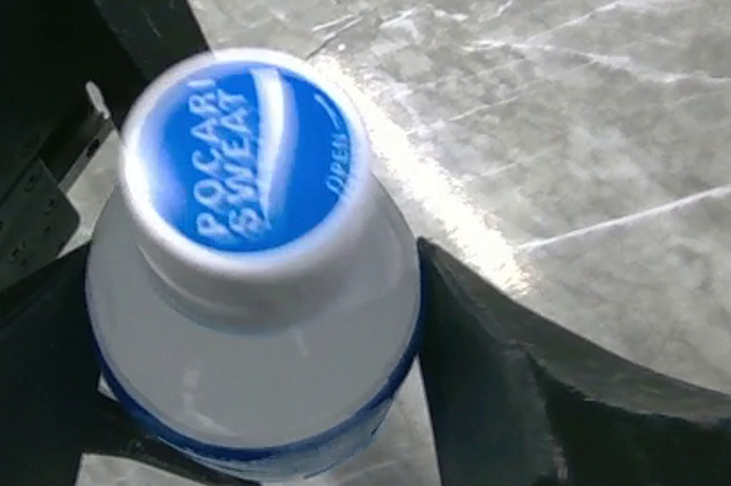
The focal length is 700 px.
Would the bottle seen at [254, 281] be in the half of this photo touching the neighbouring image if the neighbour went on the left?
yes
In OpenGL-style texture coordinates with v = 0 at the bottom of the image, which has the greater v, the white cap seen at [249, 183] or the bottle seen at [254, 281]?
the white cap
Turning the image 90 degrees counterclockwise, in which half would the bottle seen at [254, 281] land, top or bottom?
bottom
